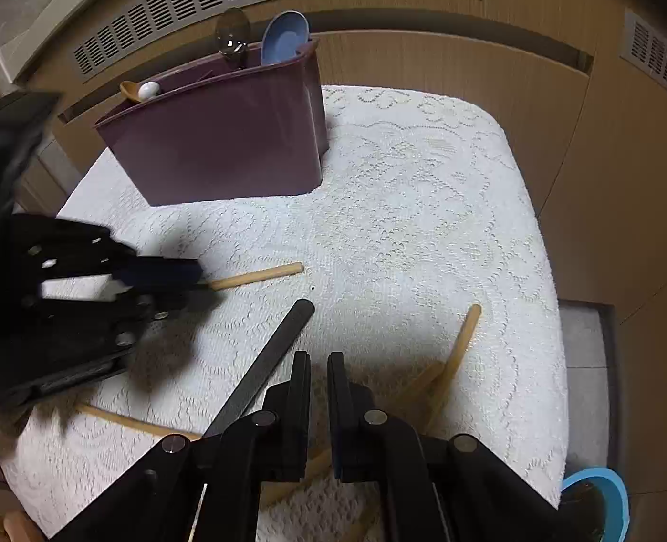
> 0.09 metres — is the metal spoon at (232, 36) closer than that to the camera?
no
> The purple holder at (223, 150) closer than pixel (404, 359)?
no
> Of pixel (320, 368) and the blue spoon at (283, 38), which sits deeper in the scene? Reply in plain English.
Of the two, pixel (320, 368) and the blue spoon at (283, 38), the farther is the blue spoon at (283, 38).
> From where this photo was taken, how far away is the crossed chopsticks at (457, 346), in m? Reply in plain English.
The range from the camera to the crossed chopsticks at (457, 346) is 0.142 metres.
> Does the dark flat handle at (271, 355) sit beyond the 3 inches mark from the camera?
yes
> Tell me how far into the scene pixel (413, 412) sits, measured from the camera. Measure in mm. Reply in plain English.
The depth of pixel (413, 412) is 127 millimetres.
